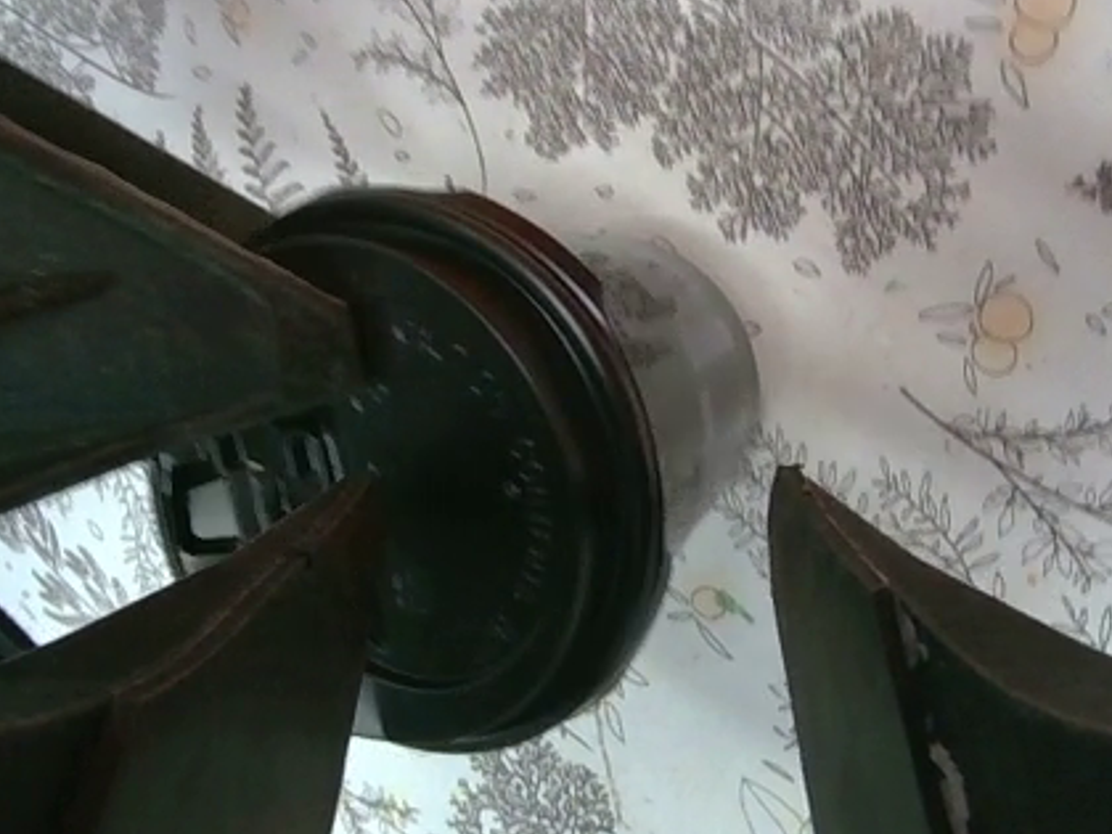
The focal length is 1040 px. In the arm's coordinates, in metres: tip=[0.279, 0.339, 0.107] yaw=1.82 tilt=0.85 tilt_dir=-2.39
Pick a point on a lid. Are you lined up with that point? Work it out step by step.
Lid: at (488, 501)
Spot straight below the gripper: (573, 500)
Error right in the picture ≈ -0.007 m
Error up in the picture ≈ 0.002 m
Picture right, in the arm's axes = (cos(yaw), sin(yaw)) = (cos(1.82), sin(1.82)) = (-0.247, 0.969)
Picture up, in the arm's axes = (-sin(yaw), cos(yaw)) = (-0.969, -0.247)
Move = error right × picture right + error up × picture up = -0.007 × (-0.247, 0.969) + 0.002 × (-0.969, -0.247) = (0.000, -0.007) m
Goal = tip + move = (0.279, 0.339) + (0.000, -0.007) = (0.279, 0.332) m
Distance to move = √(0.000² + (-0.007)²) = 0.007 m
Lined up (within 0.02 m)? 0.007 < 0.02, so yes
